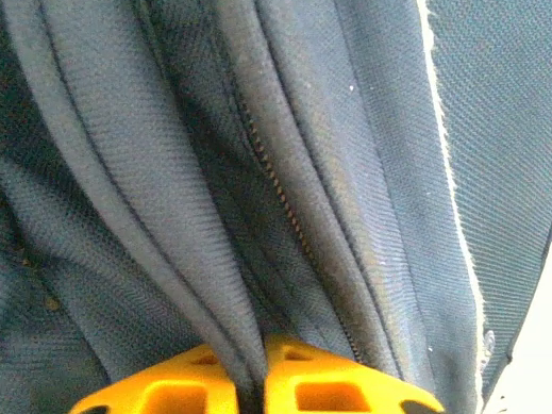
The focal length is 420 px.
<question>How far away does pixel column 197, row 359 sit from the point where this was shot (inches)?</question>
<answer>3.1 in.</answer>
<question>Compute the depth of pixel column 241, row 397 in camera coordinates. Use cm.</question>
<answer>6.9 cm.</answer>
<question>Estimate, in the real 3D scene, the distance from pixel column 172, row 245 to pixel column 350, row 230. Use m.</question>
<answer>0.034 m.</answer>
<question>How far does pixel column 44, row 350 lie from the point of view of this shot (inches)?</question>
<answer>3.5 in.</answer>
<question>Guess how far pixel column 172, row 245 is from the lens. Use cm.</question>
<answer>6.7 cm.</answer>
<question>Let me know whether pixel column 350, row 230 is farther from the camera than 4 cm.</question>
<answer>Yes.</answer>
